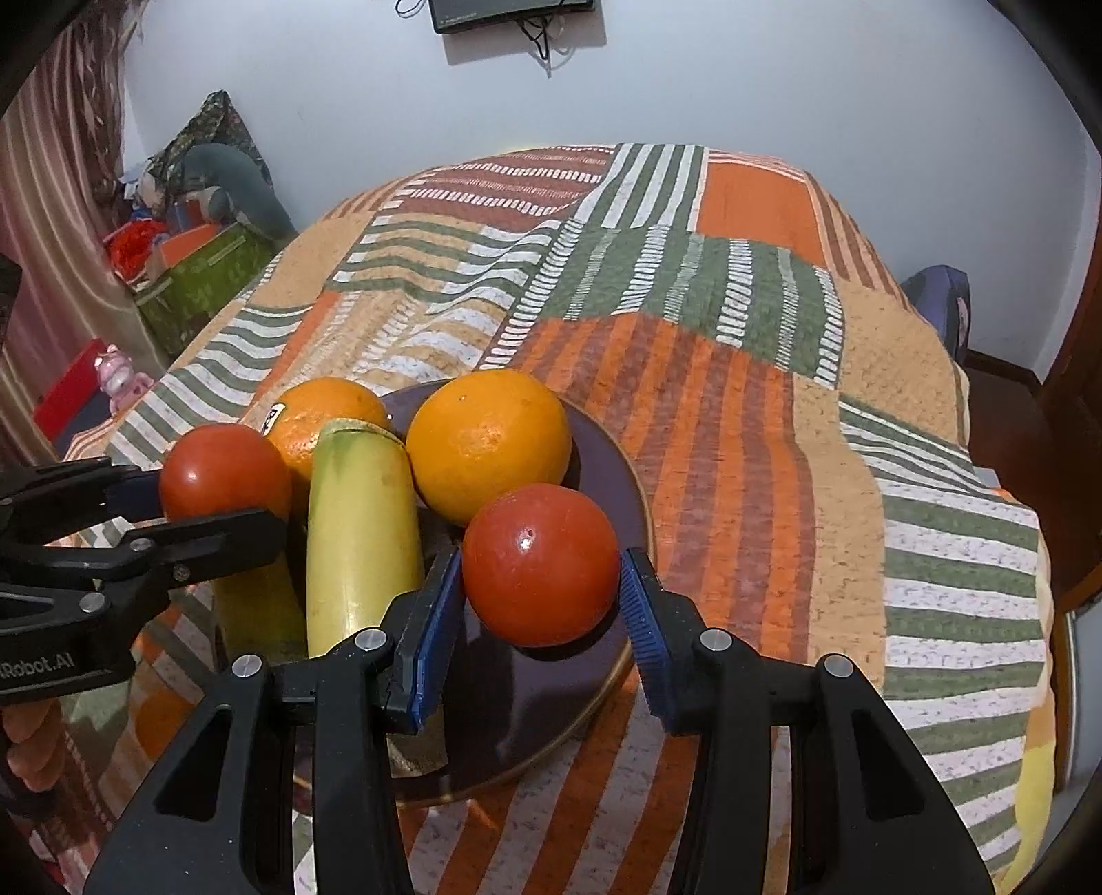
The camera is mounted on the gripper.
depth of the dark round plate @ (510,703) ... 10.9 centimetres
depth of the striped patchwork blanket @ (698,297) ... 22.9 centimetres
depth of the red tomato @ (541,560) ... 9.9 centimetres
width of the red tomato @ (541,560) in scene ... 4.1 centimetres
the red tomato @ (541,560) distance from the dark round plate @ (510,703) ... 4.9 centimetres
